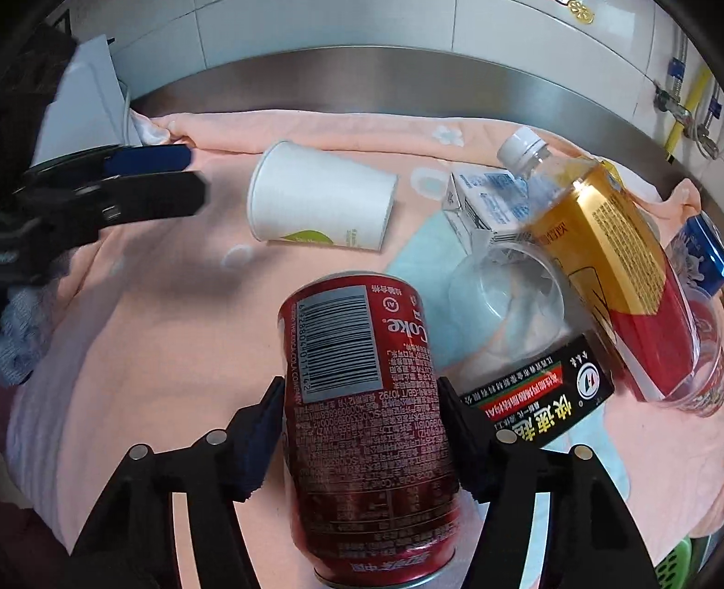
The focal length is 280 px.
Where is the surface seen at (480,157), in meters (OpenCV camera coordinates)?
(0.131, -0.153, 0.270)

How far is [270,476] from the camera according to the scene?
0.112m

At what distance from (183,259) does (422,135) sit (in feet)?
0.880

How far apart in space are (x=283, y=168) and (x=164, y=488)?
166mm

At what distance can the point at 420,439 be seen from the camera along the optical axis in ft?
0.250

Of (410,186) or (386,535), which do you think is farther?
(410,186)

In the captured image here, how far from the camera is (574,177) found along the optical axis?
10.0 centimetres

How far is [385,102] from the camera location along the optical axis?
0.970ft

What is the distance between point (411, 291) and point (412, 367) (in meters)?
0.031

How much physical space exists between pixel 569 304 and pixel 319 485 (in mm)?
193

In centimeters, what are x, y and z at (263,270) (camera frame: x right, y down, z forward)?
(-6.7, -1.6, 18.5)

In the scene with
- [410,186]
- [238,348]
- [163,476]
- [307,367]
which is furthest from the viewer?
[410,186]

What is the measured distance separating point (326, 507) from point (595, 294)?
0.154 meters

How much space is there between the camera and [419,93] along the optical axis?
0.281 m

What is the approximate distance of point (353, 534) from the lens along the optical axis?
0.059m

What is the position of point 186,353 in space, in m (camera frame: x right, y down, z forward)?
(-0.109, 0.035, 0.149)

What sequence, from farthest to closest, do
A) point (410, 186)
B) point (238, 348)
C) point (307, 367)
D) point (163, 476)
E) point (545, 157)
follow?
1. point (410, 186)
2. point (238, 348)
3. point (545, 157)
4. point (307, 367)
5. point (163, 476)

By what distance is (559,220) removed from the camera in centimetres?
11.1

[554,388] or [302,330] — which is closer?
[302,330]

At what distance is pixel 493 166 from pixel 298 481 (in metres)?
0.332

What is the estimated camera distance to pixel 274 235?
177 millimetres

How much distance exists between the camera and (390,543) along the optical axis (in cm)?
5.7
